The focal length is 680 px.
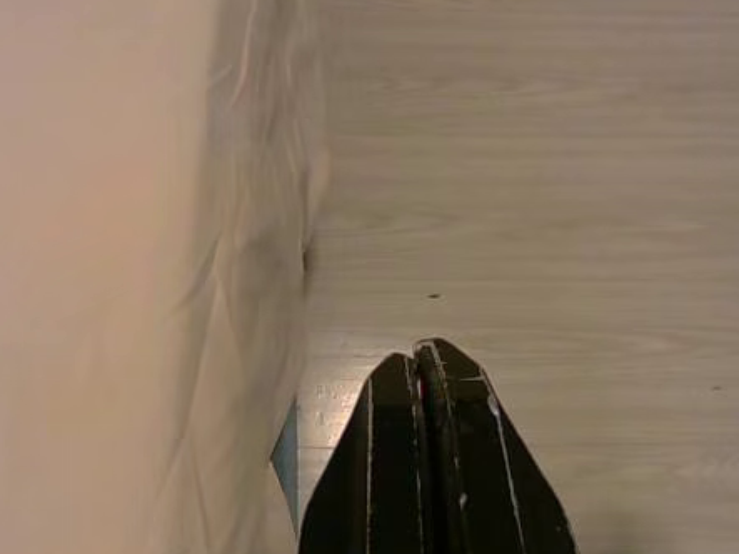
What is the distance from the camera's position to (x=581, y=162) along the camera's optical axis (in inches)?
33.68

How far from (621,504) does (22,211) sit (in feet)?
2.061

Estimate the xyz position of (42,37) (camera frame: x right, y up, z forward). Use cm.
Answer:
(-16.8, 12.3, 35.2)

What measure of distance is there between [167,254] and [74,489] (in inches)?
4.21

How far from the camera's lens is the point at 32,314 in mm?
276

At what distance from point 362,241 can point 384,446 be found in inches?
29.10

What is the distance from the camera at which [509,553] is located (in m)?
0.067

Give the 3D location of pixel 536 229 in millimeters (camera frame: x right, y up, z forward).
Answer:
(203, 58, 828)

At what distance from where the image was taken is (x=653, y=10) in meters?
0.927

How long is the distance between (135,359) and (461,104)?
69.4 centimetres

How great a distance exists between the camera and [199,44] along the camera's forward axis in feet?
1.181

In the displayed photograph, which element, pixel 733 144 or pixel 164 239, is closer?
pixel 164 239

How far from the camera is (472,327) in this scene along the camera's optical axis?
786 mm

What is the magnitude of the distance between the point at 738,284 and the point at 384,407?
2.798 feet

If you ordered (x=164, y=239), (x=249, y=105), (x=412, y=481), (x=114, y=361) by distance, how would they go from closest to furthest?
(x=412, y=481) < (x=114, y=361) < (x=164, y=239) < (x=249, y=105)

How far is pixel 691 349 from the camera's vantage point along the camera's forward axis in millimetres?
779

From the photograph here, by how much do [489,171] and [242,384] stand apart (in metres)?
0.621

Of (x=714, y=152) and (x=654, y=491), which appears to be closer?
(x=654, y=491)

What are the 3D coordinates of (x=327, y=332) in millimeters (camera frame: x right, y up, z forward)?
(-48, -64, 781)

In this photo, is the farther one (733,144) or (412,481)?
(733,144)

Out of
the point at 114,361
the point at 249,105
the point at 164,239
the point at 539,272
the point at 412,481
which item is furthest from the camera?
the point at 539,272

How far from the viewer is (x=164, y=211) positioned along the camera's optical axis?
30.8 centimetres

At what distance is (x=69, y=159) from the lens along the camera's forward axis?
32.0 centimetres
